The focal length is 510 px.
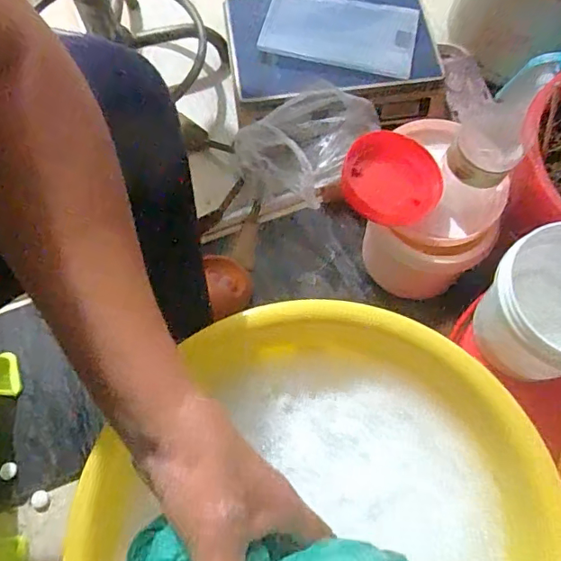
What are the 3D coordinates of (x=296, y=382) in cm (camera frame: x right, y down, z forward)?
(1.4, 8.6, 43.0)

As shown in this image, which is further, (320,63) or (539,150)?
(320,63)

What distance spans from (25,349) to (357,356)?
0.553 m

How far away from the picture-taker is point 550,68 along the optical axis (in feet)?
2.283

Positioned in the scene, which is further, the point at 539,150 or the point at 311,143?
the point at 311,143

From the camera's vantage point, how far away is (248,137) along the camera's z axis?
70.4 centimetres

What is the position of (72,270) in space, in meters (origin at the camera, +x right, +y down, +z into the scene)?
(-0.096, -0.005, 0.235)

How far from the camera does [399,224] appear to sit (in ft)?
2.004

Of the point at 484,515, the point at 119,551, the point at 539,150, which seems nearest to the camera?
the point at 119,551

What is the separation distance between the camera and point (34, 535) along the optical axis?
0.650 m

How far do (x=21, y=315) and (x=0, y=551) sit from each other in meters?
0.316

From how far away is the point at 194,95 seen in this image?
0.890 meters

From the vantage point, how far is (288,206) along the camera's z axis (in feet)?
2.609

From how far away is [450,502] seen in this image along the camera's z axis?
0.414 meters

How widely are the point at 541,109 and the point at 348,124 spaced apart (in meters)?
0.281

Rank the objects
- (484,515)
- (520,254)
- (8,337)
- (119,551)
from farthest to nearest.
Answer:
1. (8,337)
2. (520,254)
3. (484,515)
4. (119,551)

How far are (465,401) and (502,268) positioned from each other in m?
0.132

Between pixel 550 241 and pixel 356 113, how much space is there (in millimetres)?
390

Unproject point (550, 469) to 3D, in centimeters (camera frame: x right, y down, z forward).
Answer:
(20.3, 14.2, 38.1)

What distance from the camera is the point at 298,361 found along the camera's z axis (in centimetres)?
42.5

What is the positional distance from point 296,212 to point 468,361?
45.1 cm

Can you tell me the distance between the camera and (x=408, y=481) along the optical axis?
0.424 meters

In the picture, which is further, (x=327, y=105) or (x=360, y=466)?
(x=327, y=105)
